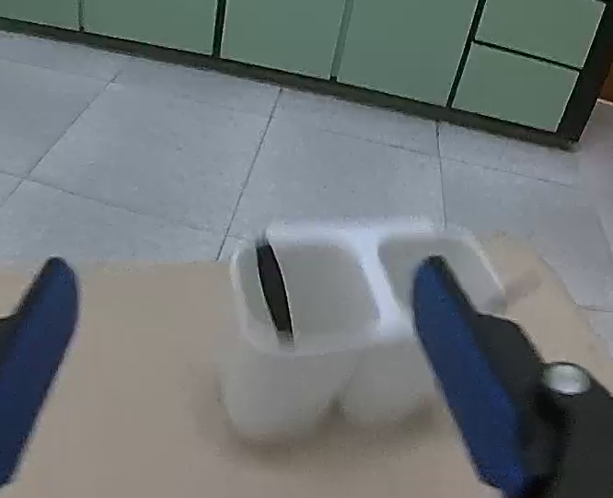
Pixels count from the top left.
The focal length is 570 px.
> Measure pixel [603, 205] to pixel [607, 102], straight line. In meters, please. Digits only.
0.85
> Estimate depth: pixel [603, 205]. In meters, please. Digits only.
1.55
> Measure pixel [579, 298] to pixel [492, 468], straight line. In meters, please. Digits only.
1.34
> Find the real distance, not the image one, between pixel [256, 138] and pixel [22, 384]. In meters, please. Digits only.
1.43
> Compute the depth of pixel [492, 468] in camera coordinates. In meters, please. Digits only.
0.07
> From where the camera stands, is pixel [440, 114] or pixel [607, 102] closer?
pixel [440, 114]
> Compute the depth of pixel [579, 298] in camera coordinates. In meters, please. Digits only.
1.25
